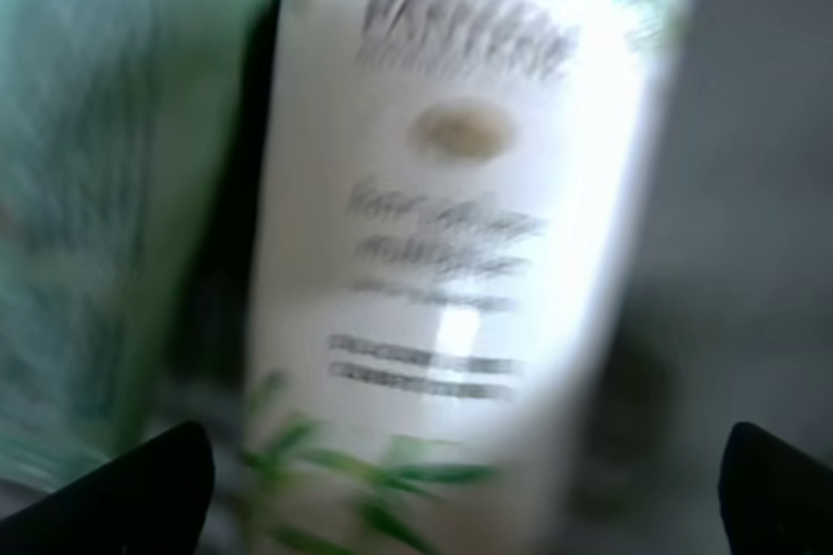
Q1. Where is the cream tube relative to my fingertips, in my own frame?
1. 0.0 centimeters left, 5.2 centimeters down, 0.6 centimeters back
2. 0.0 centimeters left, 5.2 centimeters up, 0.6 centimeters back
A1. 2. 0.0 centimeters left, 5.2 centimeters up, 0.6 centimeters back

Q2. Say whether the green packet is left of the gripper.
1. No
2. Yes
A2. 2. Yes

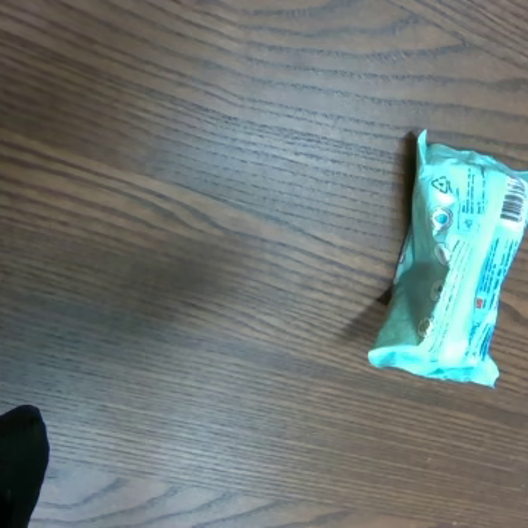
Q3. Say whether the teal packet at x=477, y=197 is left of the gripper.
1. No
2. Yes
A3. 1. No

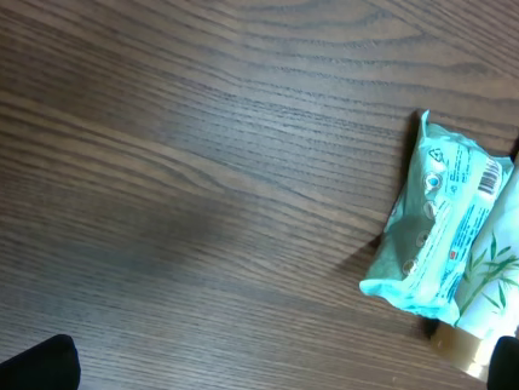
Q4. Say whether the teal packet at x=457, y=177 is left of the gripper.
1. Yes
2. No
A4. 2. No

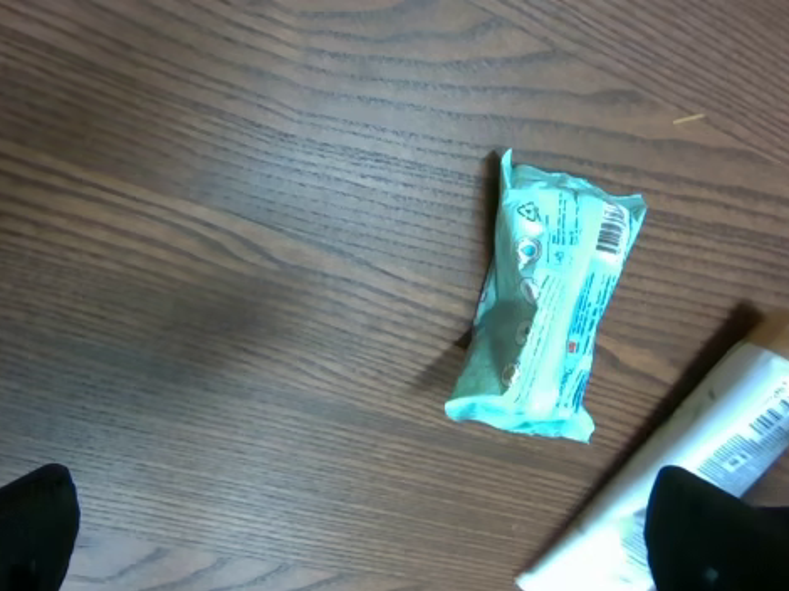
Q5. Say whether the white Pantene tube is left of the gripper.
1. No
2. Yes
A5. 1. No

